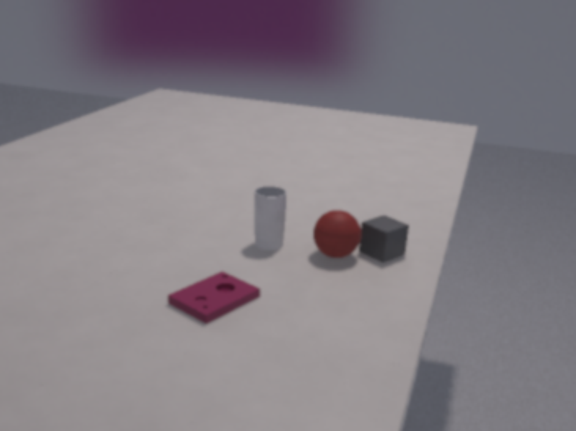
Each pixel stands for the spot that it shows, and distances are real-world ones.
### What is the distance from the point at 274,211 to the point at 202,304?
About 0.218 m.

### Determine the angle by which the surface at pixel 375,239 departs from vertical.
About 0 degrees.

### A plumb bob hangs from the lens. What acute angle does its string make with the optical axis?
About 68 degrees.

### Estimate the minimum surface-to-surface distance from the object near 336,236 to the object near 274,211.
About 0.047 m.

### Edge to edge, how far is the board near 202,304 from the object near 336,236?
About 0.140 m.

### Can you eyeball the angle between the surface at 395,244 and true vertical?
About 0 degrees.

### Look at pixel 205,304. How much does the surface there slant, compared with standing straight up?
About 87 degrees.

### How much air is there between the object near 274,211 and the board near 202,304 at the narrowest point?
About 0.114 m.

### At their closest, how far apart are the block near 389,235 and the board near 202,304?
About 0.212 m.

